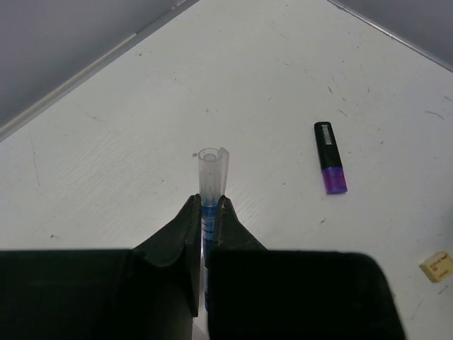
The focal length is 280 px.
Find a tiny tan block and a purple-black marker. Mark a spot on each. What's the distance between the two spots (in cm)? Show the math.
Tiny tan block: at (437, 267), depth ≈ 32.0 cm
Purple-black marker: at (328, 150), depth ≈ 37.4 cm
Gap across the image ≈ 17.7 cm
Depth gap = 37.4 − 32.0 = 5.4 cm
Total distance = √(gap across the image² + depth gap²) = √(17.7² + 5.4²) = 18.5 cm
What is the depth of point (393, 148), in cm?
39.1
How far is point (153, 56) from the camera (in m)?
0.453
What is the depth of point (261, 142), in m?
0.394
